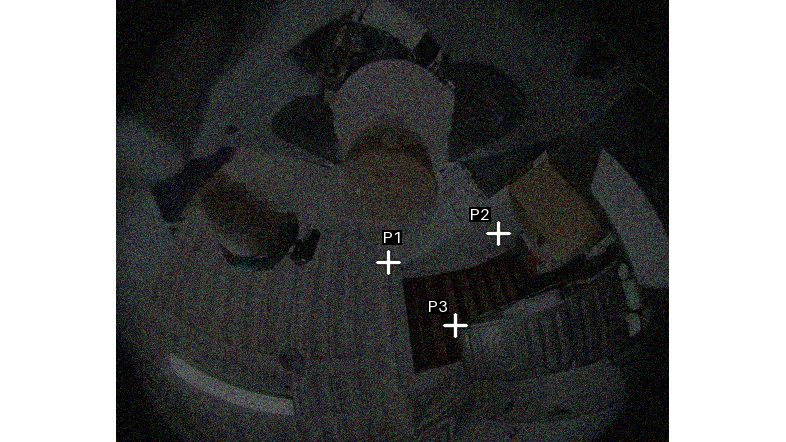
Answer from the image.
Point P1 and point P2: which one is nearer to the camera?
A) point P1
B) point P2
B
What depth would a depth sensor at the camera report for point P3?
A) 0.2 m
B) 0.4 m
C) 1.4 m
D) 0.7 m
C
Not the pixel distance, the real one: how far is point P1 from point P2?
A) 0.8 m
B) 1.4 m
B
